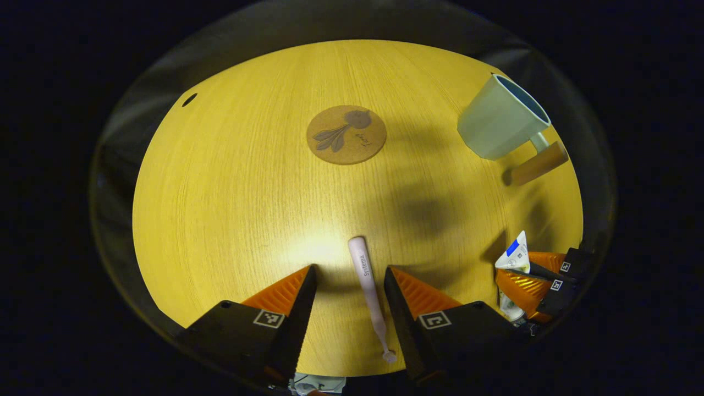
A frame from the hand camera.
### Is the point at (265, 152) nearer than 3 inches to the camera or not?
No

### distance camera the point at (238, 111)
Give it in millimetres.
About 185 millimetres

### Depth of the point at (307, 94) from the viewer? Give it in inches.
About 7.1 inches

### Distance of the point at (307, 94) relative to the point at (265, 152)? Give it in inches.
About 4.1 inches

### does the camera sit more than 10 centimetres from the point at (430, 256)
Yes

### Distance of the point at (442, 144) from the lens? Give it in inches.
About 6.3 inches

